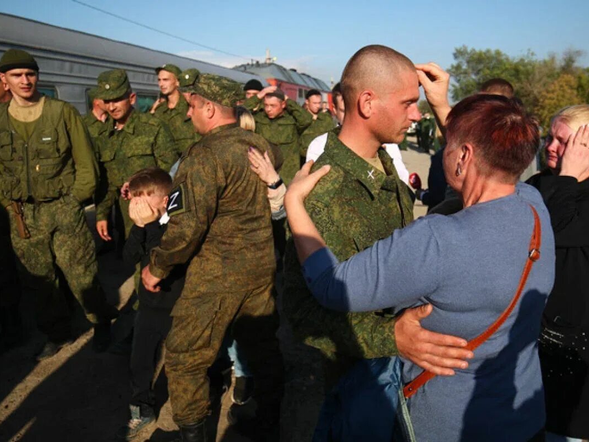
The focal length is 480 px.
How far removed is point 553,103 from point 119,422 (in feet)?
83.7

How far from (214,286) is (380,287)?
62.5 inches

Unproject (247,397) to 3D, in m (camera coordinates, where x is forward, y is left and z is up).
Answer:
(3.53, 0.34, -1.29)

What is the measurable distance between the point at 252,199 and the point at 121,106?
2883 mm

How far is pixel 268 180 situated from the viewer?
2.83 meters

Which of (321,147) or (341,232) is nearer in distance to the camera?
(341,232)

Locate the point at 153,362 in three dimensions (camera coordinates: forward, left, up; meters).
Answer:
(3.02, 0.88, -0.88)

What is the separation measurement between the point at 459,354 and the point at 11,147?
377 cm

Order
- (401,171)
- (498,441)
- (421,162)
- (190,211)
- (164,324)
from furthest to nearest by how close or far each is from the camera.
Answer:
(421,162), (401,171), (164,324), (190,211), (498,441)

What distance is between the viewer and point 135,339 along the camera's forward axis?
3.02 metres

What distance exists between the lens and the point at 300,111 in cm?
799

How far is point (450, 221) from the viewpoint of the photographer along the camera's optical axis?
1.33 m

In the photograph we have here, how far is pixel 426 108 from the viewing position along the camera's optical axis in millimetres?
34377

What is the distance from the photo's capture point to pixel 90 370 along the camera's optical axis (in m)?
3.95

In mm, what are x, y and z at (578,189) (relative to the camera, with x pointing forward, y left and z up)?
(2237, -1331, 146)

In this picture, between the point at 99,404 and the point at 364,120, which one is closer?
the point at 364,120

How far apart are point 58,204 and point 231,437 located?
2279mm

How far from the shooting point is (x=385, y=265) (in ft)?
4.26

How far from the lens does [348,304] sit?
1.34 meters

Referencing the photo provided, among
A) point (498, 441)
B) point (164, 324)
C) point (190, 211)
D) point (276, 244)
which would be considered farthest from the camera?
point (276, 244)

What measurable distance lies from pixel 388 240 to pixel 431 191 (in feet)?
8.70

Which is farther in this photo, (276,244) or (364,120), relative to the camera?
(276,244)

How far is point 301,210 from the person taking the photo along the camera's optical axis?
4.88 feet
